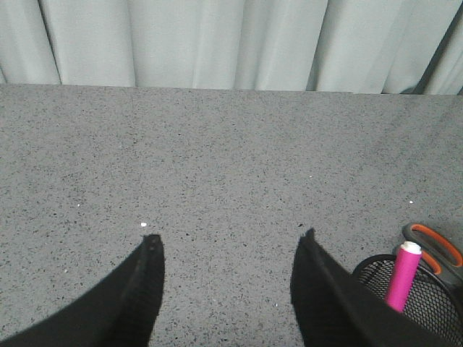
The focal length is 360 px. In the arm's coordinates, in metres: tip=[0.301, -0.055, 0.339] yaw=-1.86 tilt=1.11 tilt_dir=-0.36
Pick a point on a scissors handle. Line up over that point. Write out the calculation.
Scissors handle: pixel (433, 241)
Spot straight below the gripper: below the image
Error right in the image ≈ 0.289 m
Error up in the image ≈ 0.172 m
Image right, in the arm's axes = (cos(yaw), sin(yaw)) = (cos(-1.86), sin(-1.86)) = (-0.285, -0.958)
Image up, in the arm's axes = (-sin(yaw), cos(yaw)) = (0.958, -0.285)
Move = error right × image right + error up × image up = 0.289 × (-0.285, -0.958) + 0.172 × (0.958, -0.285) = (0.082, -0.326) m
Goal = tip + move = (0.301, -0.055) + (0.082, -0.326) = (0.383, -0.381) m
Length of the move = √(0.082² + (-0.326)²) = 0.336 m
Lined up before the move (within 0.02 m)? 0.336 ≥ 0.02, so no
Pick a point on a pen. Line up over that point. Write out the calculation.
Pen: pixel (401, 279)
Spot straight below the gripper: below the image
Error right in the image ≈ 0.156 m
Error up in the image ≈ 0.067 m
Image right, in the arm's axes = (cos(yaw), sin(yaw)) = (cos(-1.86), sin(-1.86)) = (-0.285, -0.958)
Image up, in the arm's axes = (-sin(yaw), cos(yaw)) = (0.958, -0.285)
Move = error right × image right + error up × image up = 0.156 × (-0.285, -0.958) + 0.067 × (0.958, -0.285) = (0.020, -0.169) m
Goal = tip + move = (0.301, -0.055) + (0.020, -0.169) = (0.321, -0.224) m
Length of the move = √(0.020² + (-0.169)²) = 0.170 m
Lined up before the move (within 0.02 m)? 0.170 ≥ 0.02, so no
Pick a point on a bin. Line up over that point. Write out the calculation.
Bin: pixel (370, 261)
Spot straight below the gripper: below the image
Error right in the image ≈ 0.137 m
Error up in the image ≈ 0.083 m
Image right, in the arm's axes = (cos(yaw), sin(yaw)) = (cos(-1.86), sin(-1.86)) = (-0.285, -0.958)
Image up, in the arm's axes = (-sin(yaw), cos(yaw)) = (0.958, -0.285)
Move = error right × image right + error up × image up = 0.137 × (-0.285, -0.958) + 0.083 × (0.958, -0.285) = (0.040, -0.155) m
Goal = tip + move = (0.301, -0.055) + (0.040, -0.155) = (0.341, -0.210) m
Length of the move = √(0.040² + (-0.155)²) = 0.160 m
Lined up before the move (within 0.02 m)? 0.160 ≥ 0.02, so no
